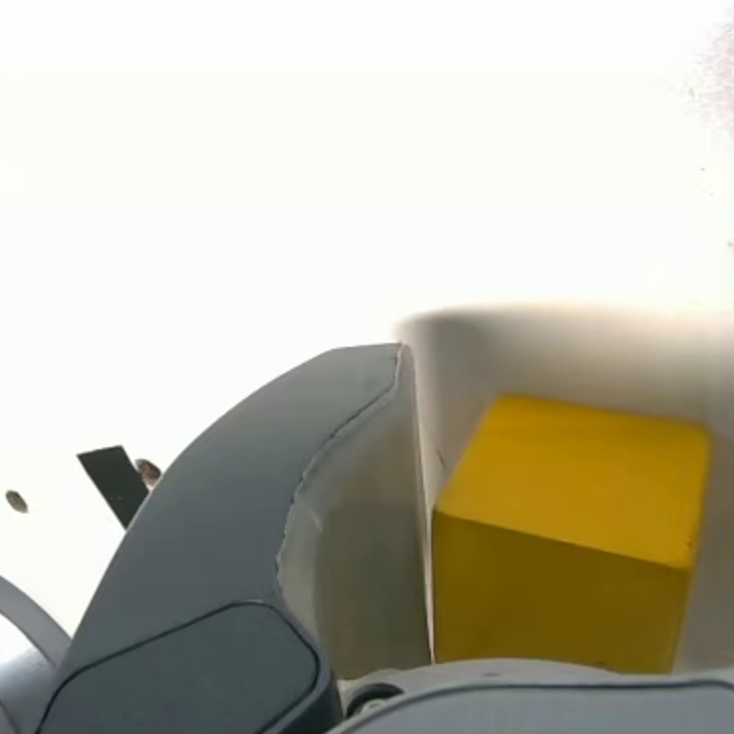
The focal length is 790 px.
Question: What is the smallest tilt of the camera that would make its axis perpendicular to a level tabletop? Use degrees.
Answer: roughly 38°

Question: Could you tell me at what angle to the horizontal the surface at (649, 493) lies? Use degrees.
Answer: roughly 90°

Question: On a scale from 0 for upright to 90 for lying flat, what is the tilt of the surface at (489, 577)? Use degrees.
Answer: roughly 85°

